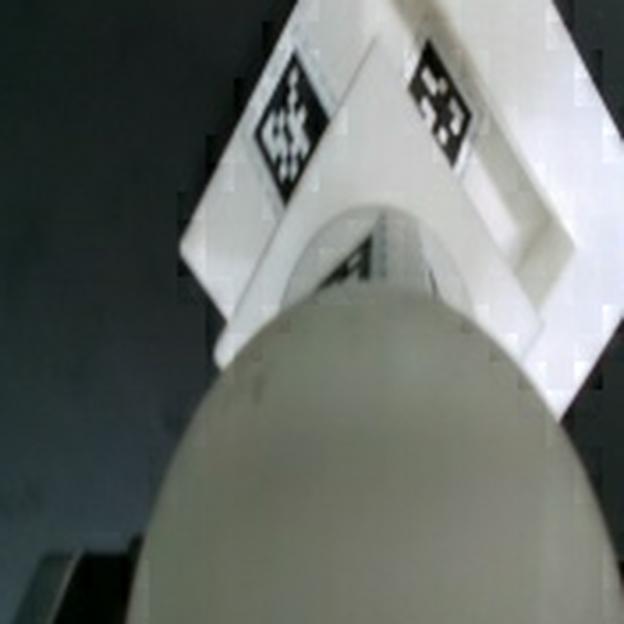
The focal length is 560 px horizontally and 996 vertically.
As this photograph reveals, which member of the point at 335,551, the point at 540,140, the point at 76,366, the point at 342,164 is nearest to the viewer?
the point at 335,551

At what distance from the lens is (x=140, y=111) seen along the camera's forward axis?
0.19 m

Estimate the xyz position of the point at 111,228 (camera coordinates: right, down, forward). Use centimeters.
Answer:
(-6.8, -1.6, 19.3)

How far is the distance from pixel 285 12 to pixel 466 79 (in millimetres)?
58

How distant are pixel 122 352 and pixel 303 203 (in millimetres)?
101

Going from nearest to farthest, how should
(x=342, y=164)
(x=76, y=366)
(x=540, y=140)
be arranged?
(x=342, y=164) < (x=540, y=140) < (x=76, y=366)

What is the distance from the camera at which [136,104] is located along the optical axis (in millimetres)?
186

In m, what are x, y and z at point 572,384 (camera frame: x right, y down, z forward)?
(0.081, 0.013, 0.173)

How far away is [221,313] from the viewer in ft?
0.65

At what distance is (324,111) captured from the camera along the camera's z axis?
165 millimetres

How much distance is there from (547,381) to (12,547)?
0.641 feet

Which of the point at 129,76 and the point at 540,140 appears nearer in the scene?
the point at 540,140

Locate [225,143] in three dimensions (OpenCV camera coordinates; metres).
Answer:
(-0.029, -0.032, 0.187)

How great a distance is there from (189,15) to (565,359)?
133 mm

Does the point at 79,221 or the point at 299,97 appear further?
the point at 79,221

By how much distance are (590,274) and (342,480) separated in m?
0.13

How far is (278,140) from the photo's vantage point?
0.17m

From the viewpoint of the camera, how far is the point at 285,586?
2.48 inches

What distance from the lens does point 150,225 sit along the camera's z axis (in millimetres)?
193

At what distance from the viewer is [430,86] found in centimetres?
16.9

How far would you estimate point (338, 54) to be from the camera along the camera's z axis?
0.17m

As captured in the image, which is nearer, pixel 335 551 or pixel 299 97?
pixel 335 551

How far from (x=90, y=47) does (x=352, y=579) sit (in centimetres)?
15.6
